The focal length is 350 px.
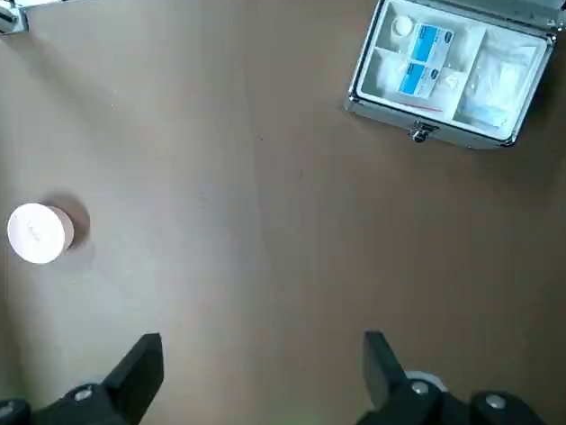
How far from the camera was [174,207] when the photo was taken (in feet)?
2.266

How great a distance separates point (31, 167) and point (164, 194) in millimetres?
288

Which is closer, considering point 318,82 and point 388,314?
point 318,82

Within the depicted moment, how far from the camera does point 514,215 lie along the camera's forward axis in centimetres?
62.1

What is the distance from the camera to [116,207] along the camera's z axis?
704mm

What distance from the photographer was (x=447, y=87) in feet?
1.661

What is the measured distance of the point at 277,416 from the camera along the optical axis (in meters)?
0.725

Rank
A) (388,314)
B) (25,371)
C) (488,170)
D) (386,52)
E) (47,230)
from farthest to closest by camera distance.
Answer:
1. (25,371)
2. (47,230)
3. (388,314)
4. (488,170)
5. (386,52)

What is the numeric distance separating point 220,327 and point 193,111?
1.420 ft

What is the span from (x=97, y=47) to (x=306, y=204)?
0.501 meters

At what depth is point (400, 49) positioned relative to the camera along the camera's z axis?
515 mm

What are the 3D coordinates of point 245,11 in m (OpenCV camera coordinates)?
(-0.068, -0.364, 0.627)

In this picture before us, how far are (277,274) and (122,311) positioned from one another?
13.50 inches

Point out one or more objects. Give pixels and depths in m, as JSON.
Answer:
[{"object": "bench", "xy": [265, 222], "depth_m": 0.674}, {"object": "pink bowl", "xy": [40, 233], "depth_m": 0.728}]

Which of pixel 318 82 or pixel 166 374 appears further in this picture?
pixel 166 374

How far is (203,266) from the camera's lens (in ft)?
2.296

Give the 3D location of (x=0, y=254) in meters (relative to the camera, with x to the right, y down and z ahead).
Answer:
(-0.607, 0.090, 0.747)

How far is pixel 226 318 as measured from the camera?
709 millimetres
